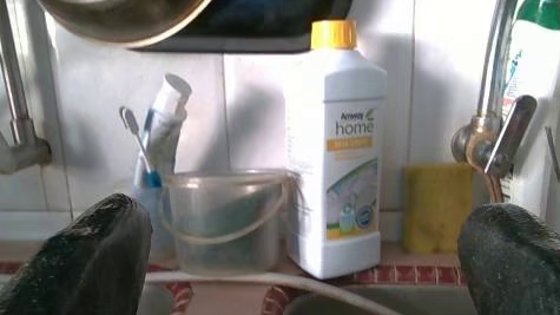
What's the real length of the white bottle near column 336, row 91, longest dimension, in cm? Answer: 22.4 centimetres
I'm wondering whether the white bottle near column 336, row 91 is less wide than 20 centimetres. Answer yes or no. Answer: Yes
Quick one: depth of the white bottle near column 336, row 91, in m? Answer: 0.389 metres
